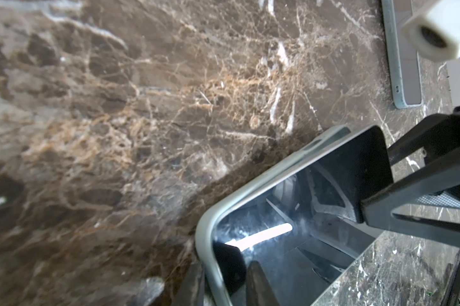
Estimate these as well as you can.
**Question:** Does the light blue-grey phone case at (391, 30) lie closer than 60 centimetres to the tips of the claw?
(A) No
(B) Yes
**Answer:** (B)

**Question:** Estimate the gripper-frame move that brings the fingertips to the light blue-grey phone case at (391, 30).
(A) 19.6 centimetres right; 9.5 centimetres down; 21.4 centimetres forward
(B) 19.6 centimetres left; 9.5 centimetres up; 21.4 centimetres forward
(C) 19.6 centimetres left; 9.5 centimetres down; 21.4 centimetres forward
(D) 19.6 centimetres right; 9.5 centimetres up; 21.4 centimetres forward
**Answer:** (D)

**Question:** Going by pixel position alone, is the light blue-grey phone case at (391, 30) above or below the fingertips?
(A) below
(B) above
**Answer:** (B)

